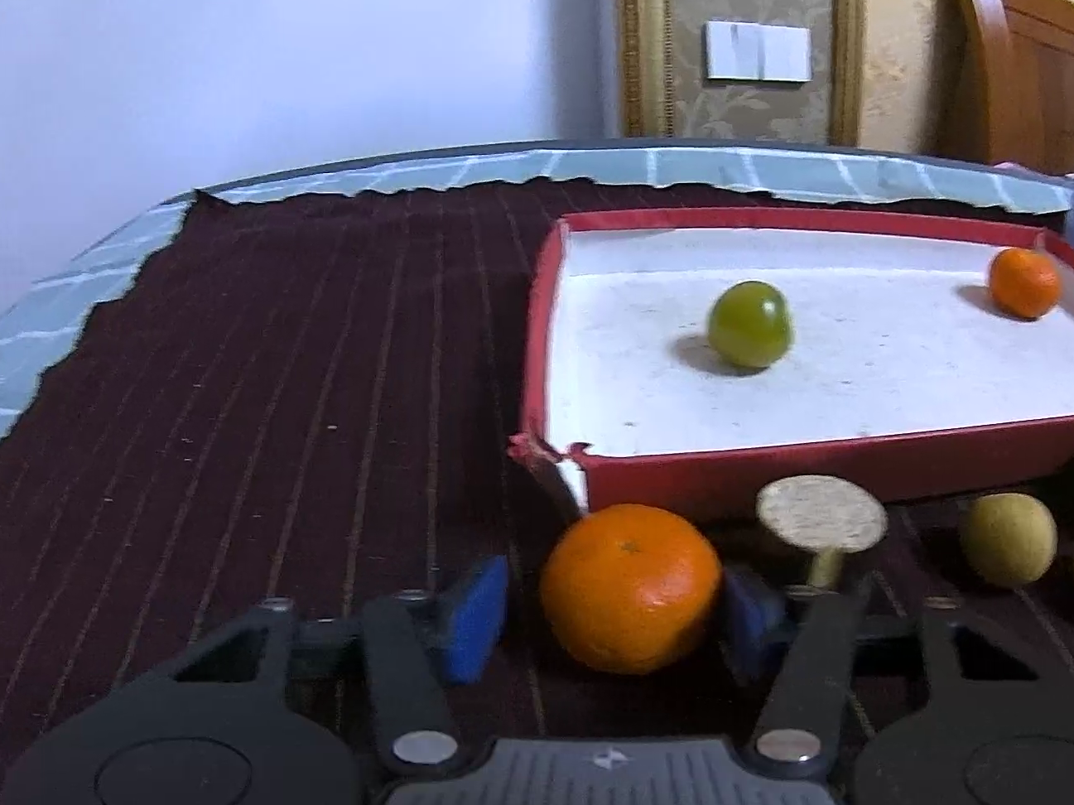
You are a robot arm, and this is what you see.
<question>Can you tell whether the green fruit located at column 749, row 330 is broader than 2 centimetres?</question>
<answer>yes</answer>
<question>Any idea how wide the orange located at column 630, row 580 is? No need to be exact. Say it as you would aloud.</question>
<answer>four centimetres</answer>
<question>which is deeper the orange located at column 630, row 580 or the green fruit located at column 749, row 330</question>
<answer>the green fruit</answer>
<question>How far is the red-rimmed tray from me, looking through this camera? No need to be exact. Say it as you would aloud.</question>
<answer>twenty-three centimetres</answer>
